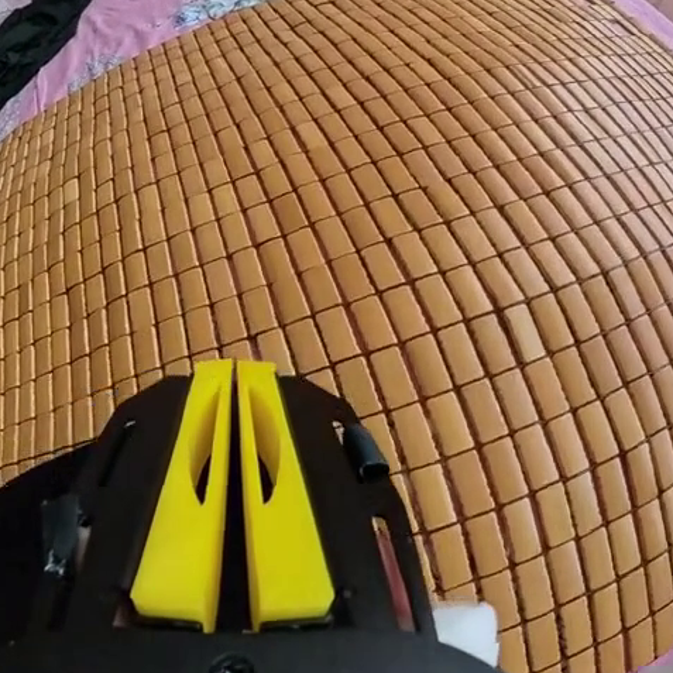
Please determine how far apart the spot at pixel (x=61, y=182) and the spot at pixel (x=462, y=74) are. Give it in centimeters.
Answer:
53 cm
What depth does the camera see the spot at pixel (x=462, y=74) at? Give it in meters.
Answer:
0.41 m
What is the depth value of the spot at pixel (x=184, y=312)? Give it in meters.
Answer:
0.34 m
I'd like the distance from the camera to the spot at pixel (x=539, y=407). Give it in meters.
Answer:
0.28 m
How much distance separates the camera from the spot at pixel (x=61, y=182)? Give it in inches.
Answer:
17 in
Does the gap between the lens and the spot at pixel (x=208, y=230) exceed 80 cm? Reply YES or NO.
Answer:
NO
